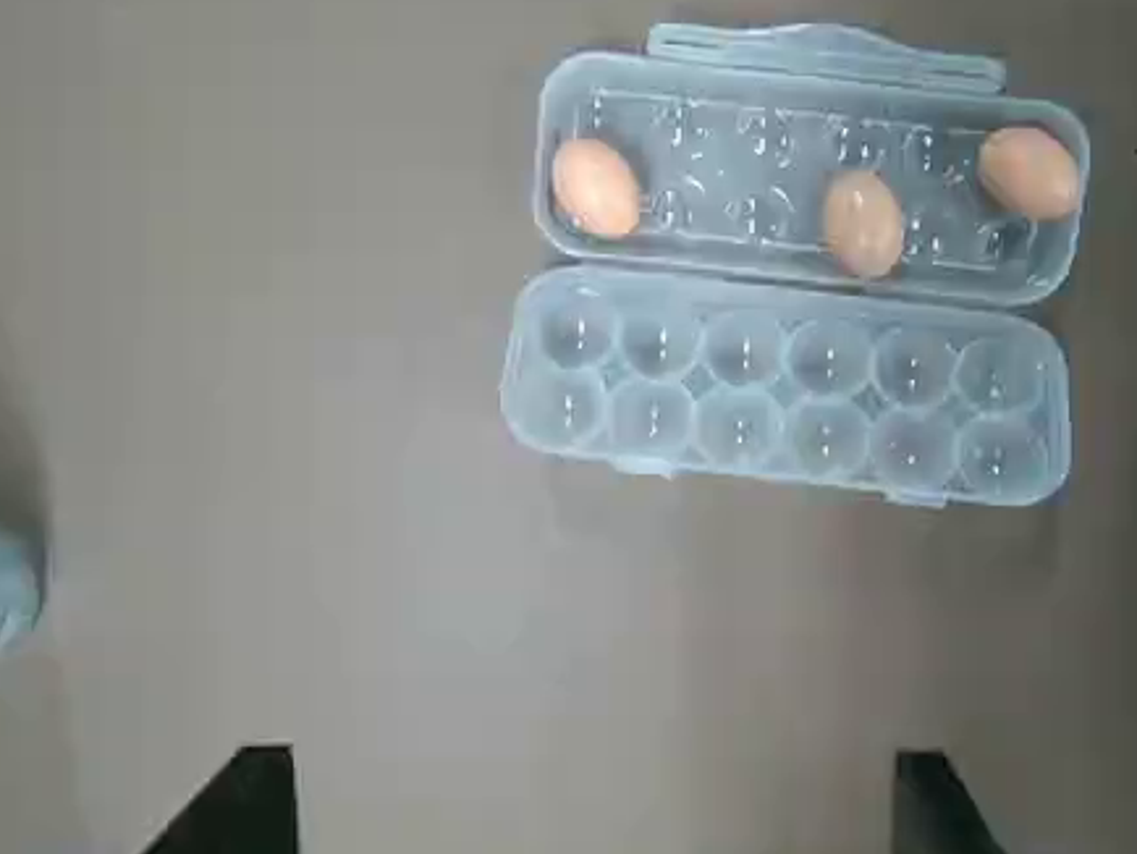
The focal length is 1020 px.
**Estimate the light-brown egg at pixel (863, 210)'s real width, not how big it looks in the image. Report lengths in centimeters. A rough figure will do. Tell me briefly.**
The light-brown egg at pixel (863, 210) is approximately 4 centimeters in width.

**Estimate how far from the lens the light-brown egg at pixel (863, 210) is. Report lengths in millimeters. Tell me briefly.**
The z-distance from the camera to the light-brown egg at pixel (863, 210) is 545 millimeters.

